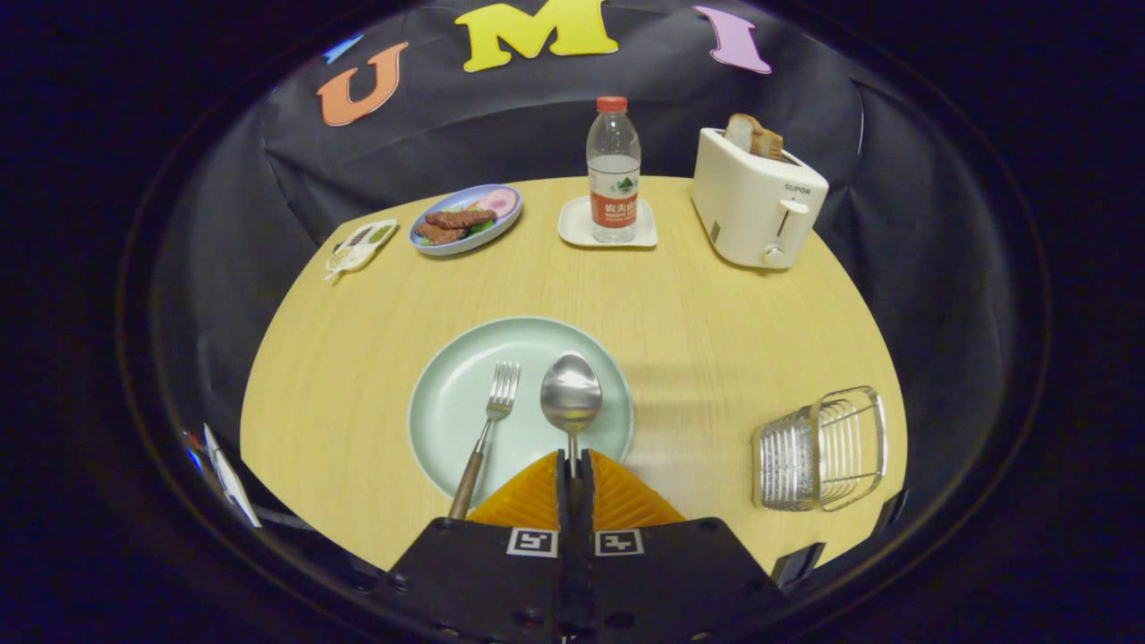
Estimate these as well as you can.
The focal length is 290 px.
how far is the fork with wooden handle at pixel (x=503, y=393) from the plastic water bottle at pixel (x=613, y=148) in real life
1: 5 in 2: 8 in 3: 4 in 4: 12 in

4: 12 in

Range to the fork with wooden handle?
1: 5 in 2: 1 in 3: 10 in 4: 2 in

3: 10 in

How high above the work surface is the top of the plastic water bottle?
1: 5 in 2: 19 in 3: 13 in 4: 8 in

4: 8 in

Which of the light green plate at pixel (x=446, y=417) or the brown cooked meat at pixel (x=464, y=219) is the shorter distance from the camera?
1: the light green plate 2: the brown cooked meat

1: the light green plate

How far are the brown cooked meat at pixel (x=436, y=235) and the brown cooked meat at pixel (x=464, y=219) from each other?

2 in

